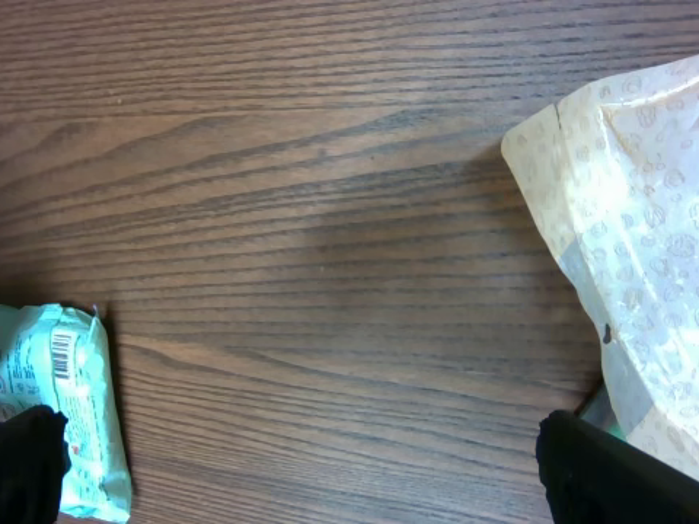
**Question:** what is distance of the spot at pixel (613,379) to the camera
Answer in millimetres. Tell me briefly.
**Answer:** Measured from the camera, the spot at pixel (613,379) is 169mm away.

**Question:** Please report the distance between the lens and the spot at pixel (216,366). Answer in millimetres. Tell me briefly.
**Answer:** Relative to the camera, the spot at pixel (216,366) sits at a depth of 251mm.

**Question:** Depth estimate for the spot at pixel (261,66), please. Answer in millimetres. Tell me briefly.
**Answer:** The depth of the spot at pixel (261,66) is 220mm.

